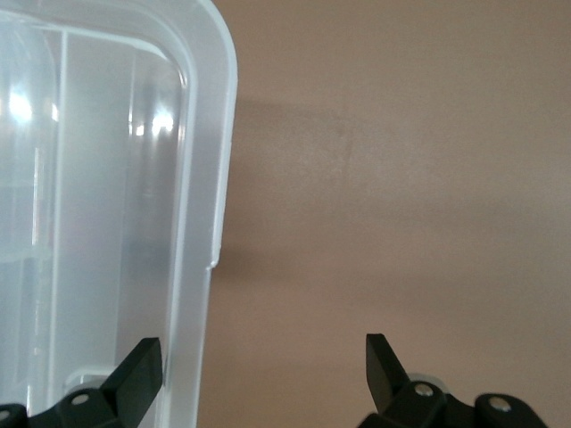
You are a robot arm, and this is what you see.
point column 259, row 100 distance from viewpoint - 29.7 centimeters
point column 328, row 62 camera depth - 30.0 centimeters
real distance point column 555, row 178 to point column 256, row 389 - 37.1 centimeters
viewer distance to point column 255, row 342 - 33.4 centimeters
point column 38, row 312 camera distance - 21.6 centimeters
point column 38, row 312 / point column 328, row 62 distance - 28.7 centimeters
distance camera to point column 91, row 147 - 21.1 centimeters
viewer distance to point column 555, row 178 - 34.9 centimeters
